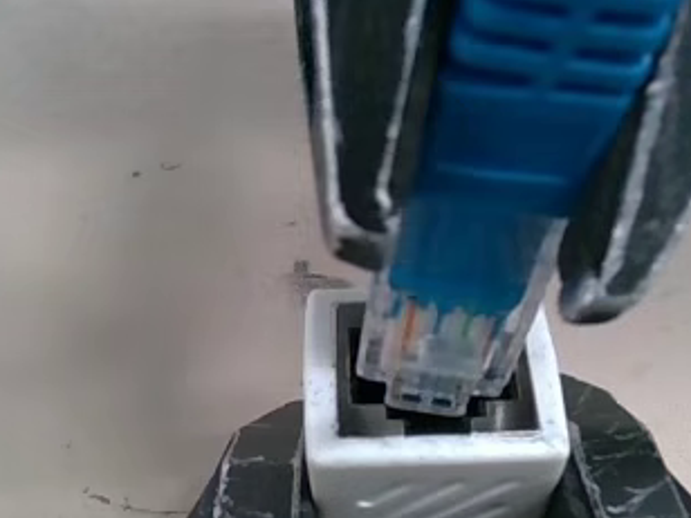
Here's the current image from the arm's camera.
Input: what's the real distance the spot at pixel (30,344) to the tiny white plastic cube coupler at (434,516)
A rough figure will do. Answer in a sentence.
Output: Going straight from the spot at pixel (30,344) to the tiny white plastic cube coupler at (434,516) covers 6 cm.
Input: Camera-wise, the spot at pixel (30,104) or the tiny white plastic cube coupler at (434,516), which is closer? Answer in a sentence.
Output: Between the spot at pixel (30,104) and the tiny white plastic cube coupler at (434,516), the one closer to the camera is the tiny white plastic cube coupler at (434,516).
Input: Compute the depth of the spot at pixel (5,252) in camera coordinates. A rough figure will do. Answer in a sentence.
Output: From the look of it, the spot at pixel (5,252) is 12 cm from the camera.
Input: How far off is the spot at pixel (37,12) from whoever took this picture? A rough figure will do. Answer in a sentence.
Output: In this image, the depth of the spot at pixel (37,12) is roughly 15 cm.
